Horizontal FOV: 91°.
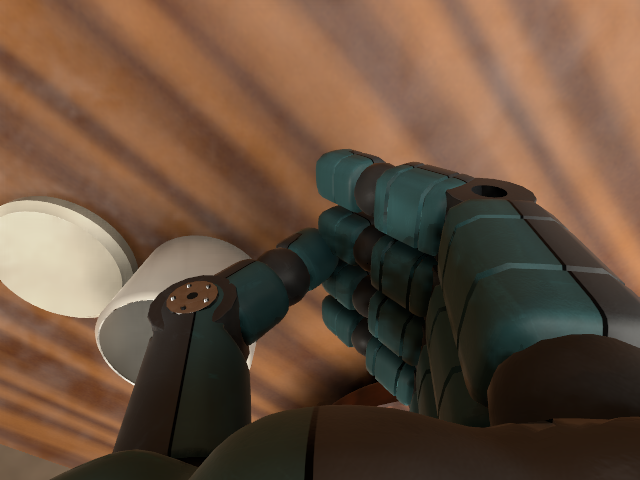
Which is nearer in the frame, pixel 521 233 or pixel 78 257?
pixel 521 233

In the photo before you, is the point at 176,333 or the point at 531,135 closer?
the point at 176,333

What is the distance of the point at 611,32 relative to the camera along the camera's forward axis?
174mm

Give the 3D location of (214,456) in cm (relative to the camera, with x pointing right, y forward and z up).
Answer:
(-1.1, 3.3, -2.3)

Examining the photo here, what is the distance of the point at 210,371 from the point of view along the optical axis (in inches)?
3.56

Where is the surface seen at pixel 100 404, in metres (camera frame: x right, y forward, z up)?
(-0.239, 0.344, -0.179)

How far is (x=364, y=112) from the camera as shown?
195 millimetres

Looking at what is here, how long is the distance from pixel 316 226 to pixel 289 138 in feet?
0.216

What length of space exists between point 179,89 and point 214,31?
0.127 feet

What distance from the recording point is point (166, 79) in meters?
0.186

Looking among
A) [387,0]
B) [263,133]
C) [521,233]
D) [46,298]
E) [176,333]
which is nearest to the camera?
[521,233]

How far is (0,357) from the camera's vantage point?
30.6 cm

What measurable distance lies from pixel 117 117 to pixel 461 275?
8.59 inches

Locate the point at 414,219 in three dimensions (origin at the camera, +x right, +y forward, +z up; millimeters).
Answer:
(32, 105, 7)

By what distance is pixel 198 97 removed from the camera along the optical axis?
19.1 centimetres

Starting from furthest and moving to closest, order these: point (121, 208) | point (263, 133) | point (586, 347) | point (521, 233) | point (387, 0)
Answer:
point (121, 208)
point (263, 133)
point (387, 0)
point (521, 233)
point (586, 347)

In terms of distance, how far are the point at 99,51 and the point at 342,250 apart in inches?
7.01

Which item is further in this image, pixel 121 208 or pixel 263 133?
pixel 121 208

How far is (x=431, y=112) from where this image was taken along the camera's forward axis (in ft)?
0.639

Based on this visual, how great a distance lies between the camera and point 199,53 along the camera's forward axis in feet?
0.588

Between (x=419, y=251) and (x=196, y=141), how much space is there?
0.524ft

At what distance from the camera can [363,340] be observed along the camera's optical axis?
0.165 metres

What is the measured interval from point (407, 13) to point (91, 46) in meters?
0.176
